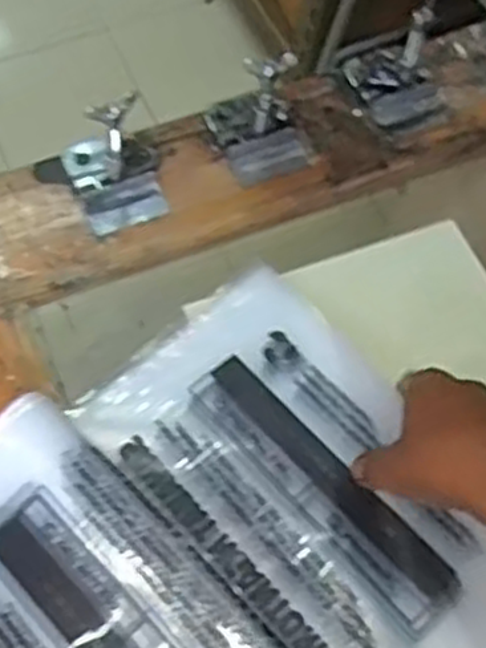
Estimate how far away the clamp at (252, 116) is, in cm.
68.1
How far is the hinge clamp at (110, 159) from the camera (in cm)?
64.7
